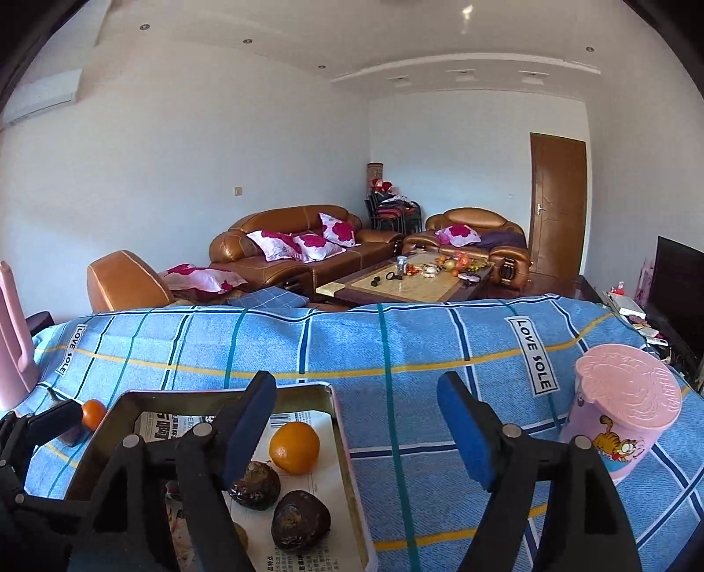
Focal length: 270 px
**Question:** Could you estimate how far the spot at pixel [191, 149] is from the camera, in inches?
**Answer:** 70.4 in

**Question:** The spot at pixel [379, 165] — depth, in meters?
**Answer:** 4.002 m

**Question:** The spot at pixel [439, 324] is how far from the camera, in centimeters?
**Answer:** 26.0 cm

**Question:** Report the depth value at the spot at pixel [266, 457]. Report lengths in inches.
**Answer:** 6.9 in

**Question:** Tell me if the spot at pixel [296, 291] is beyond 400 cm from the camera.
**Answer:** no

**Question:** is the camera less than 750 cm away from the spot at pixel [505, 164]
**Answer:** yes

